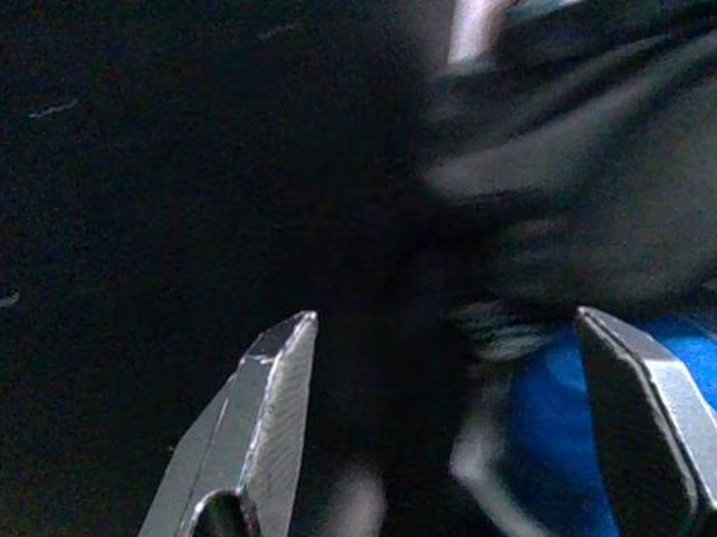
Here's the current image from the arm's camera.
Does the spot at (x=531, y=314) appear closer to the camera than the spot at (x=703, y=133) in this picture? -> no
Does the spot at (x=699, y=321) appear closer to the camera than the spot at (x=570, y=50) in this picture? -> yes
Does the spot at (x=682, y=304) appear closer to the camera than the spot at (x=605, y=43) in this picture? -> yes
